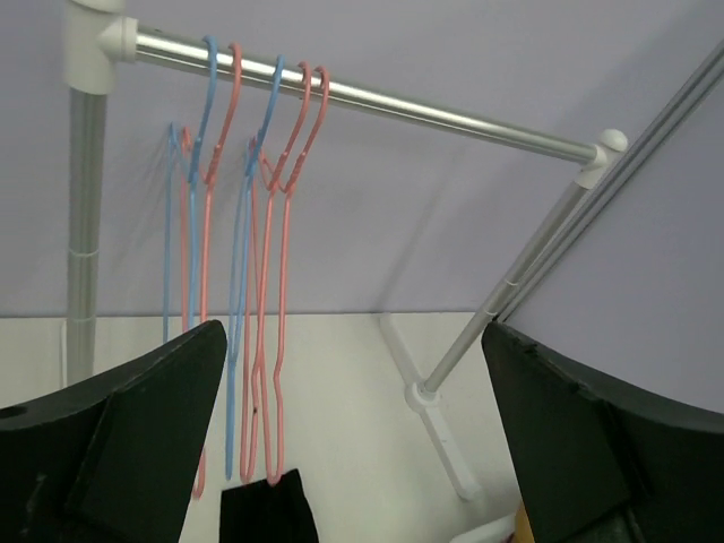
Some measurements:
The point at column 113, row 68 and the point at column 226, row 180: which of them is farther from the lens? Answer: The point at column 226, row 180.
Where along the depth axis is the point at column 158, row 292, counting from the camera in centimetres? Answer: 69.4 centimetres.
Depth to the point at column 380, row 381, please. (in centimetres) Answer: 80.5 centimetres.
